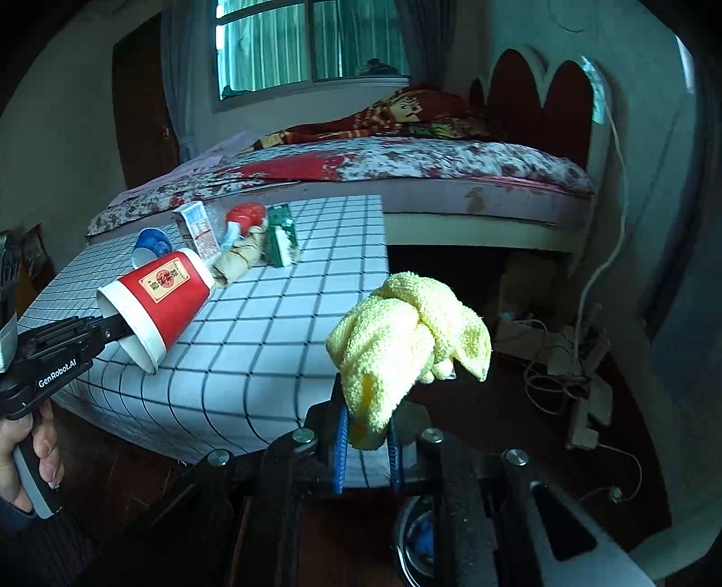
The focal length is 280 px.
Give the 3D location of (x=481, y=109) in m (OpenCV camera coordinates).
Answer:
(0.638, -1.091, 1.109)

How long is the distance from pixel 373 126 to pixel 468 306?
1086 mm

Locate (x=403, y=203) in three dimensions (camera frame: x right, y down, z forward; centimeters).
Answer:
(10.3, -27.7, 67.4)

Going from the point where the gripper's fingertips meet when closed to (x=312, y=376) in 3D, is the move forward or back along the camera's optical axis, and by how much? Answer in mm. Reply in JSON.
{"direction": "forward", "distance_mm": 86}

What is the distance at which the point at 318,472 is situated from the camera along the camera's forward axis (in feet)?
0.21

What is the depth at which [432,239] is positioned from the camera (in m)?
0.75

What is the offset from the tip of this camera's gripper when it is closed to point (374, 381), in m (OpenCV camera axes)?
(0.002, -0.013, -0.039)

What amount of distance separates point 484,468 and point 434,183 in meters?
0.69

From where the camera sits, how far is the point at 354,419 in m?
0.09

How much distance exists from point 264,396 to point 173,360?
4.83 inches

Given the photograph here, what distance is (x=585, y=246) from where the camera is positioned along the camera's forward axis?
71.2cm

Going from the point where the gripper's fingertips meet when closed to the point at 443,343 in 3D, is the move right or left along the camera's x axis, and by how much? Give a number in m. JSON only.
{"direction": "right", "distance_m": 0.030}

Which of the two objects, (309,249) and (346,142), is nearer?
(309,249)

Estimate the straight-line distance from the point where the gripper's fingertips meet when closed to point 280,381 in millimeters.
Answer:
111

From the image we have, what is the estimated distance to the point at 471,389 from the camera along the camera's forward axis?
684 mm

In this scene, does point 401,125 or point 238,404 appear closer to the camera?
point 238,404

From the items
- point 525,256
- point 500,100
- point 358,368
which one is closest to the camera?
point 358,368

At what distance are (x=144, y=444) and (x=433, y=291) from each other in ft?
1.79

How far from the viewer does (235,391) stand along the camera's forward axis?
0.21 meters

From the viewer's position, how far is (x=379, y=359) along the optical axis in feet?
0.31

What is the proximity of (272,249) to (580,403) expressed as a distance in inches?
30.38

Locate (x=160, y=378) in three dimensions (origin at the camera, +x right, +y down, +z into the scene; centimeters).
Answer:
(-20.4, 6.8, 21.9)

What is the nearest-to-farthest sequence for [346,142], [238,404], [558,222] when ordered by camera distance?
[238,404], [558,222], [346,142]

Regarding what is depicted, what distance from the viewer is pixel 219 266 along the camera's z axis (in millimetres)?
329

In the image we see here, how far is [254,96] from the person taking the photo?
1544 mm

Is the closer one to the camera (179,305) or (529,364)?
(179,305)

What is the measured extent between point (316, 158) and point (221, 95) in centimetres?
190.0
